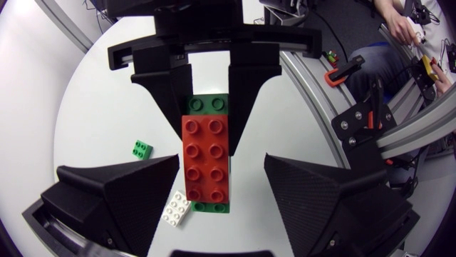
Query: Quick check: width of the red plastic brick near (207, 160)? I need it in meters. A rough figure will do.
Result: Looks like 0.03 m.
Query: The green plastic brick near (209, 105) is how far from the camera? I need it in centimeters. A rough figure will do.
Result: 11 cm or so.
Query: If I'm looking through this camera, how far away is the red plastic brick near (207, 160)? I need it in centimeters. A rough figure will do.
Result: That's 10 cm.
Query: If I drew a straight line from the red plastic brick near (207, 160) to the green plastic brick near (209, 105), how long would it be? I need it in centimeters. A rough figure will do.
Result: 4 cm or so.
